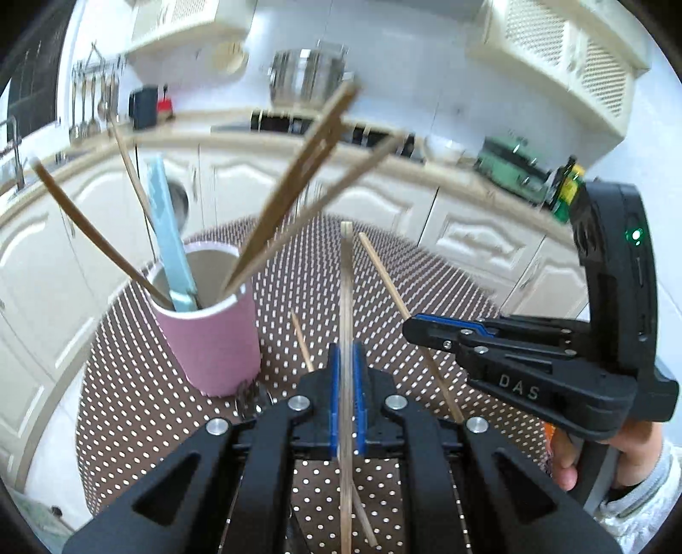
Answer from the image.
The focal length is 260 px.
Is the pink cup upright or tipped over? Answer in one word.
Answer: Upright
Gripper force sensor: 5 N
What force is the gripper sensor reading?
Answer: 5 N
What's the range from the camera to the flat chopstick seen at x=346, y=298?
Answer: 140 millimeters
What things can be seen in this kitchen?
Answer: A pink cup holding sticks, loose chopsticks, a round table with a dotted cloth, white cabinets, a steel pot, a green appliance, bottles, hanging utensils, and a hand holding a black gripper device.
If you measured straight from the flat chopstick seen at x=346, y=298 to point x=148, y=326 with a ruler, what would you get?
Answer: 240 millimeters
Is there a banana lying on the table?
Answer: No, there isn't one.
